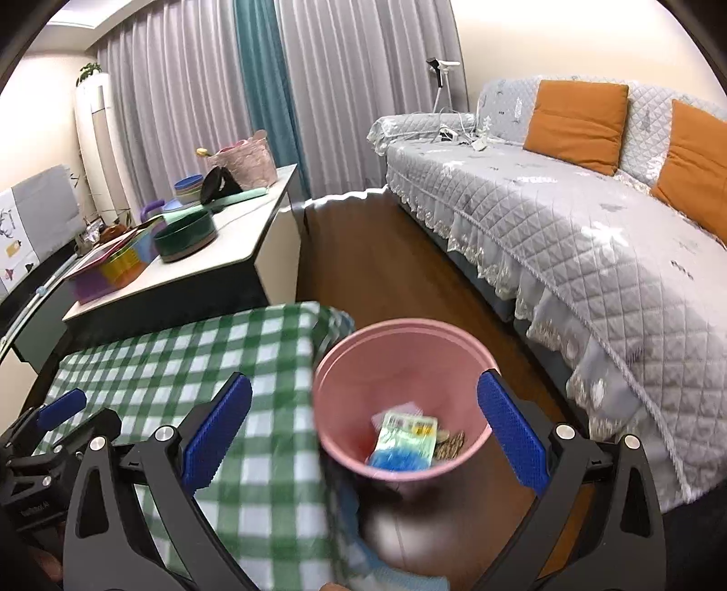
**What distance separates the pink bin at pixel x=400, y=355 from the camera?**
Roughly 18 in.

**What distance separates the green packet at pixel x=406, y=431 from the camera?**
Roughly 17 in.

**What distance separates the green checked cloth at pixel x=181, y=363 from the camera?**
Roughly 15 in.

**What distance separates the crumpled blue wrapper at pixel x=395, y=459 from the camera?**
Roughly 16 in.

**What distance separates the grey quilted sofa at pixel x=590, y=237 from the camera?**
Roughly 13 in.

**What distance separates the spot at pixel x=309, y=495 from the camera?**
Roughly 8 in.

